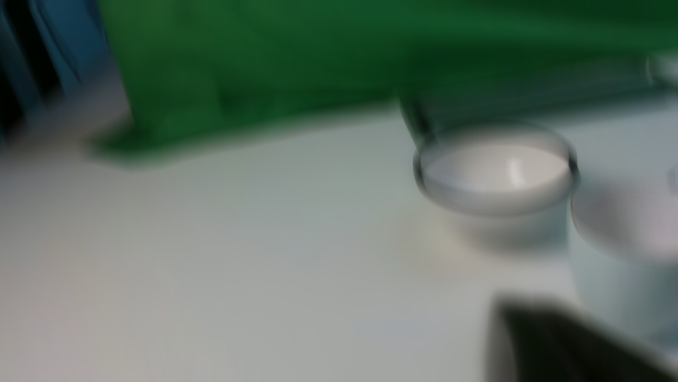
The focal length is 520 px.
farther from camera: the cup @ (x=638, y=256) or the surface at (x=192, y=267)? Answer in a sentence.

Of the cup @ (x=638, y=256) and the surface at (x=192, y=267), the more remote from the camera is the surface at (x=192, y=267).

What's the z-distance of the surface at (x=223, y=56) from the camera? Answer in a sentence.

The surface at (x=223, y=56) has a depth from the camera of 0.624 meters.

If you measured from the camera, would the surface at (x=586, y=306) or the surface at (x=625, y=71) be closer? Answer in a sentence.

Between the surface at (x=586, y=306) and the surface at (x=625, y=71), the one that comes first in depth is the surface at (x=586, y=306).

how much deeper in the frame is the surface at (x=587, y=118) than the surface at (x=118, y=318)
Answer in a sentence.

The difference in camera distance, the surface at (x=587, y=118) minus the surface at (x=118, y=318), is 0.160 meters.

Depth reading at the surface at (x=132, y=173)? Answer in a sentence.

The distance between the lens and the surface at (x=132, y=173) is 0.604 meters.

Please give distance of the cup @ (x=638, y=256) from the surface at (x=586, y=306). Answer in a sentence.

The straight-line distance between the cup @ (x=638, y=256) and the surface at (x=586, y=306) is 0.064 meters.

